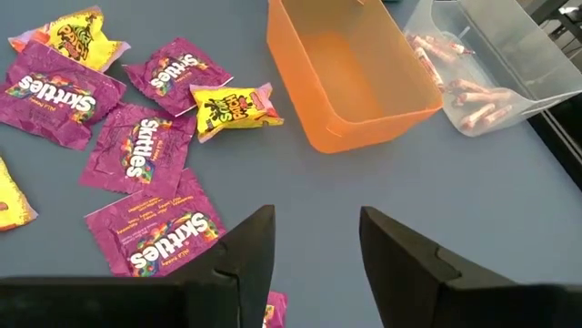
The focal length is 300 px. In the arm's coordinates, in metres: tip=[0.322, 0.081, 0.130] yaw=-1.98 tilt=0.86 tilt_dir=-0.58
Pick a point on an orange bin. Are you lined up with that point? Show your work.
Orange bin: pixel (350, 77)
Where the gripper would land if lowered vertically: (270, 270)
Offset right in the picture ≈ 0.089 m
Offset up in the picture ≈ 0.224 m
Picture right, in the arm's axes = (cos(yaw), sin(yaw)) = (cos(-1.98), sin(-1.98)) = (-0.398, -0.917)
Picture up, in the arm's axes = (-sin(yaw), cos(yaw)) = (0.917, -0.398)
Move = offset right * picture right + offset up * picture up = 0.089 * (-0.398, -0.917) + 0.224 * (0.917, -0.398) = (0.170, -0.171) m
Target = tip + move = (0.322, 0.081) + (0.170, -0.171) = (0.492, -0.090) m
Distance to move = sqrt(0.170^2 + (-0.171)^2) = 0.241 m
Lined up (within 0.02 m)? 0.241 >= 0.02, so no
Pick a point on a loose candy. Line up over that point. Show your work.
Loose candy: pixel (145, 156)
Where the gripper would land if lowered vertically: (270, 270)
Offset right in the picture ≈ -0.108 m
Offset up in the picture ≈ 0.083 m
Picture right, in the arm's axes = (cos(yaw), sin(yaw)) = (cos(-1.98), sin(-1.98)) = (-0.398, -0.917)
Picture up, in the arm's axes = (-sin(yaw), cos(yaw)) = (0.917, -0.398)
Move = offset right * picture right + offset up * picture up = -0.108 * (-0.398, -0.917) + 0.083 * (0.917, -0.398) = (0.119, 0.066) m
Target = tip + move = (0.322, 0.081) + (0.119, 0.066) = (0.441, 0.147) m
Distance to move = sqrt(0.119^2 + 0.066^2) = 0.136 m
Lined up before moving (within 0.02 m)? 0.136 >= 0.02, so no
